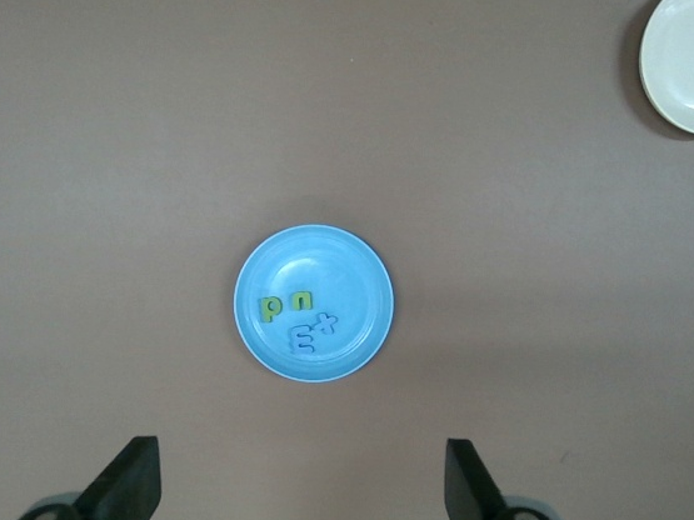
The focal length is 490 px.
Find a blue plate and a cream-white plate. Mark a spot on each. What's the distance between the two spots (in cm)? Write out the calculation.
Blue plate: pixel (360, 278), depth ≈ 62.7 cm
Cream-white plate: pixel (687, 55), depth ≈ 62.0 cm
Offset in the image plane ≈ 50.9 cm
Depth offset = 62.7 - 62.0 = 0.7 cm
Straight-line distance = √(offset in the image plane² + depth offset²) = √(50.9² + 0.7²) = 50.9 cm
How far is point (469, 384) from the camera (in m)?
0.65
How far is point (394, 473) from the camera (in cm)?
65.8
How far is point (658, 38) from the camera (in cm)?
61.4
